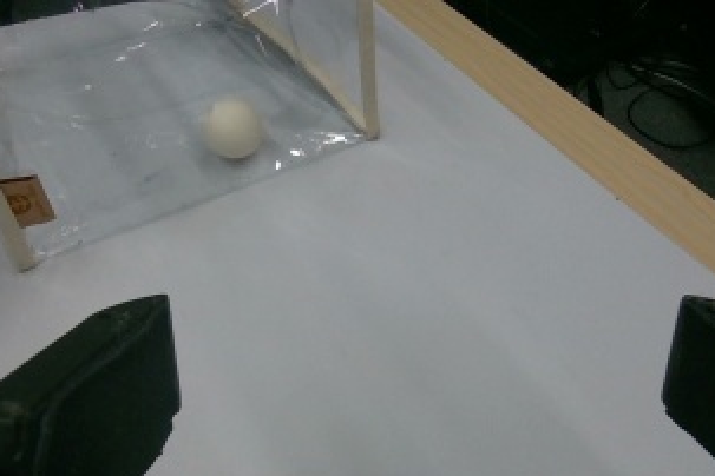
1. How far does the small tan label extend at its longest, in millimetres? Spell it out.
Twenty-eight millimetres.
2. Set the gripper width for the ball: how wide is it, in millimetres? Spell it out.
Forty-one millimetres.
3. Tell me the distance between the camera and the ball. Use millimetres. Spell it out.
Three hundred thirty-eight millimetres.
4. Would you mind estimating how wide the small tan label is, in millimetres? Spell it out.
Nineteen millimetres.
